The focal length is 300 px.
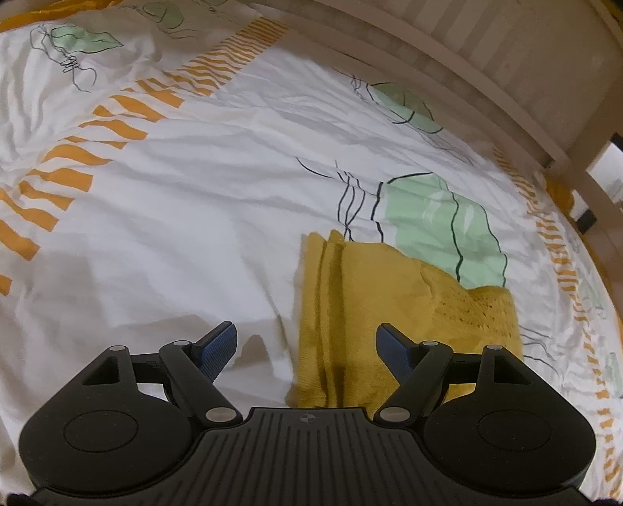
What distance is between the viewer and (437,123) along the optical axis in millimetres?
709

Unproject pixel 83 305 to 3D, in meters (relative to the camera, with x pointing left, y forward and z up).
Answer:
(0.137, 0.136, -0.031)

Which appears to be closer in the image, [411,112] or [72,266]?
[72,266]

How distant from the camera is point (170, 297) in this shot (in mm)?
167

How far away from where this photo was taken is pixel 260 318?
18.4cm

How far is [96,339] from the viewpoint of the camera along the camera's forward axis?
0.129m

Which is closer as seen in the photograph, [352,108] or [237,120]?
[237,120]

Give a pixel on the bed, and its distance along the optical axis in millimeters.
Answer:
(192, 194), 221 millimeters

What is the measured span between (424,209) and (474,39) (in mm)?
937

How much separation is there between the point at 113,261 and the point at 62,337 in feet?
0.208

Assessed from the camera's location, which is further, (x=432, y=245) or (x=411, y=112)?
(x=411, y=112)

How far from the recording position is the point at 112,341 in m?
0.133

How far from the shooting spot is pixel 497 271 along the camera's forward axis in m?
0.359

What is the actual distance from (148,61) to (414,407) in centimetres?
51.7

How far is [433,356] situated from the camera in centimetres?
8.8

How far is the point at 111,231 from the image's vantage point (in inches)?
6.91

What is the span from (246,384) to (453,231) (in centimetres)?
34.3

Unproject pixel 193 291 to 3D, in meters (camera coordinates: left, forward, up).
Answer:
(0.075, 0.176, -0.024)
